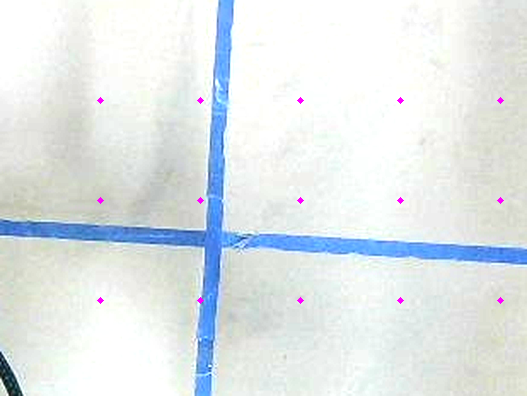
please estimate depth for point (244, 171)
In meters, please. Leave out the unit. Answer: 0.489
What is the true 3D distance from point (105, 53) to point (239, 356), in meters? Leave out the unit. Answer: 0.204
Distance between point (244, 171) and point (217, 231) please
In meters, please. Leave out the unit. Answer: 0.040
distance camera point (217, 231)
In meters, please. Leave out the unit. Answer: 0.488
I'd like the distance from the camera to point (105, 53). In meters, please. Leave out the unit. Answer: 0.476
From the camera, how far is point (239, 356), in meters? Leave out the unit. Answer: 0.494
